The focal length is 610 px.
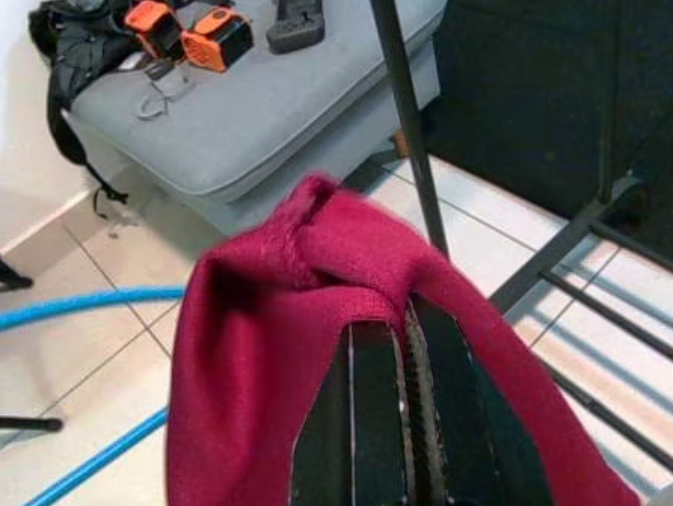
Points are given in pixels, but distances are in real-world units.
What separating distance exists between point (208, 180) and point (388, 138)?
356mm

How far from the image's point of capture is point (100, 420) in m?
0.949

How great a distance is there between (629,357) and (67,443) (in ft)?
2.673

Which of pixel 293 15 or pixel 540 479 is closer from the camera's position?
pixel 540 479

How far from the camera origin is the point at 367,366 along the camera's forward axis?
0.268ft

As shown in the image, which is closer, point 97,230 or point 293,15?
point 293,15

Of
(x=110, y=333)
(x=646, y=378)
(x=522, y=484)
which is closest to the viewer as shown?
(x=522, y=484)

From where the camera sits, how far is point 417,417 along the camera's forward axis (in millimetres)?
80

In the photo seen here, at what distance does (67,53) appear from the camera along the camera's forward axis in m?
0.941

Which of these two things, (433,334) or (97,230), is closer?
(433,334)

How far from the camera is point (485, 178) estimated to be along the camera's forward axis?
103.1cm

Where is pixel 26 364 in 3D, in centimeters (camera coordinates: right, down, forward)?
(-52.7, 18.9, 104.3)

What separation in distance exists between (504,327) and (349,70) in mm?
767

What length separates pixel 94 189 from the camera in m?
1.177

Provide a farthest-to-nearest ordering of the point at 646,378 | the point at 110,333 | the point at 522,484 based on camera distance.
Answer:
the point at 110,333, the point at 646,378, the point at 522,484

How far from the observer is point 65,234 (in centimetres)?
117.1

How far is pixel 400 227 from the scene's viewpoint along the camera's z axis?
119 mm

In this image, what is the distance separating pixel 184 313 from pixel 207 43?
2.638ft

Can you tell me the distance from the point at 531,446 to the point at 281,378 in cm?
5.4

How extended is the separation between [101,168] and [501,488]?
1132 mm

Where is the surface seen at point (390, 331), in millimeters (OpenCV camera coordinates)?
(8, 12, 90)

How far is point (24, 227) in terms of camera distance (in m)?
1.137

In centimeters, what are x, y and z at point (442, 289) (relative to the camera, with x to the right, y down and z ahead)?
(2.0, 0.7, 11.5)
